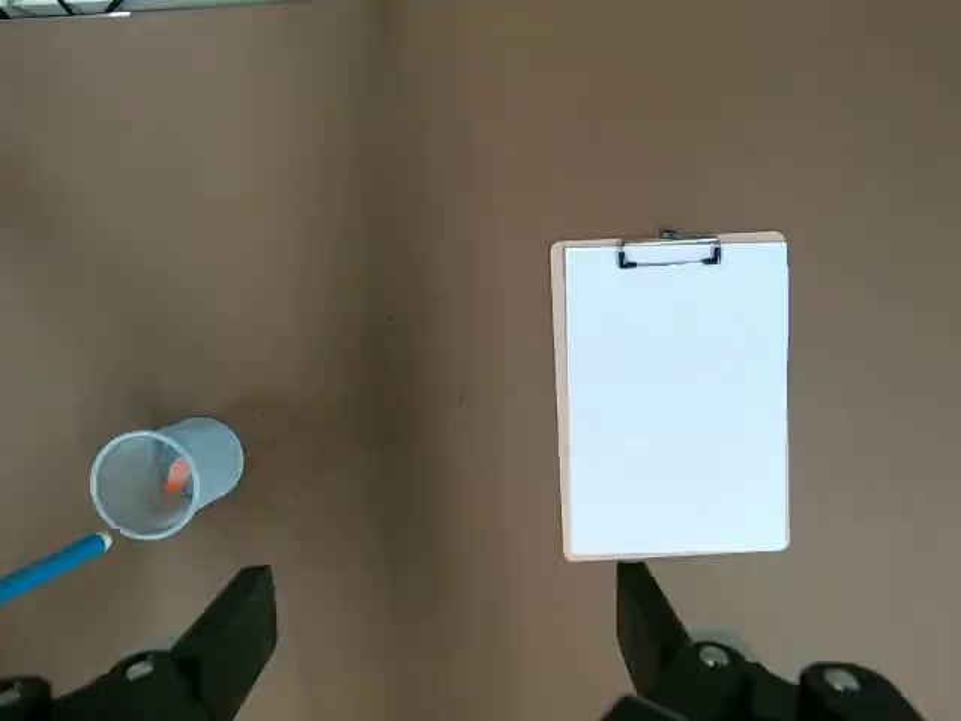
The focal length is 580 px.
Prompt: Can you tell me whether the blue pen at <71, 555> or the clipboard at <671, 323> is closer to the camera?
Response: blue pen

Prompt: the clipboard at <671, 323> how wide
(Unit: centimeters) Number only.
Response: 22

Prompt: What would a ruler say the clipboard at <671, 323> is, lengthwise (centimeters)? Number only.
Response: 31

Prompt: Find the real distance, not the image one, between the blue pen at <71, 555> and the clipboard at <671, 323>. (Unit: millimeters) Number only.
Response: 526

